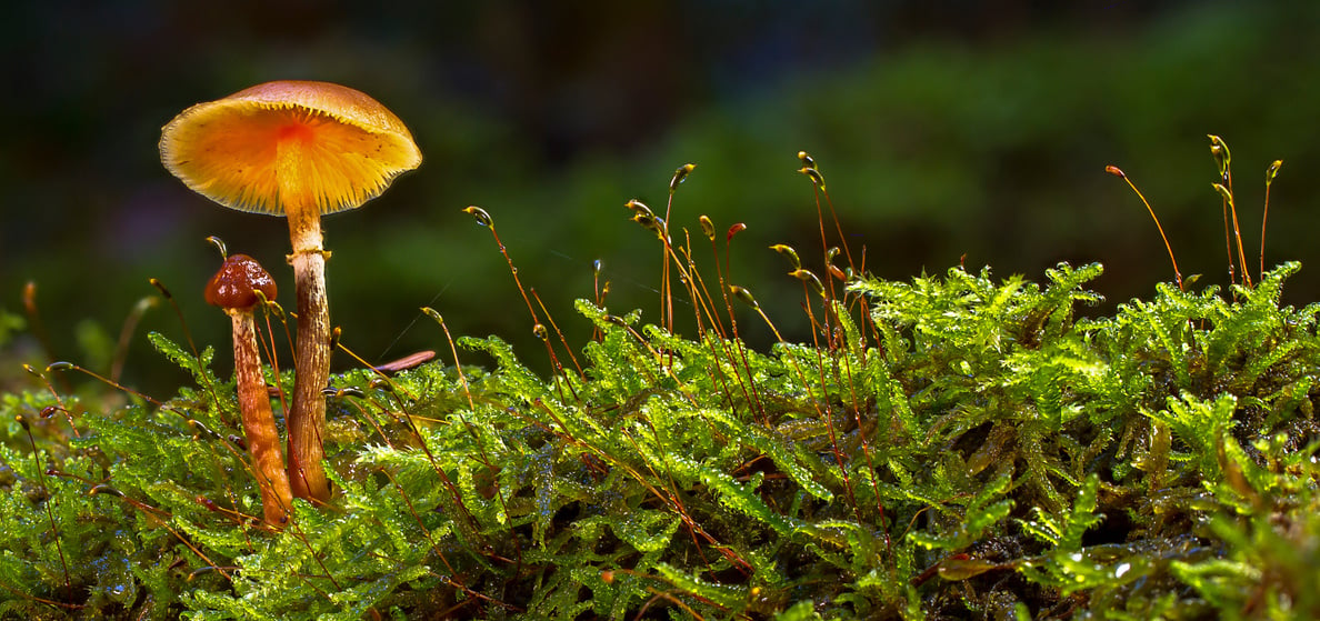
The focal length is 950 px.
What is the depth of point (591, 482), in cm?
8.8
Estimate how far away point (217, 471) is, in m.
0.100
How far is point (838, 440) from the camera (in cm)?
8.8
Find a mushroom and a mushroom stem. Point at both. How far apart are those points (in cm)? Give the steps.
Mushroom: pixel (295, 183), depth ≈ 10.6 cm
Mushroom stem: pixel (308, 320), depth ≈ 10.3 cm
Gap across the image ≈ 1.5 cm
Depth gap = 10.6 - 10.3 = 0.3 cm
Straight-line distance = sqrt(gap across the image^2 + depth gap^2) = sqrt(1.5^2 + 0.3^2) = 1.5 cm
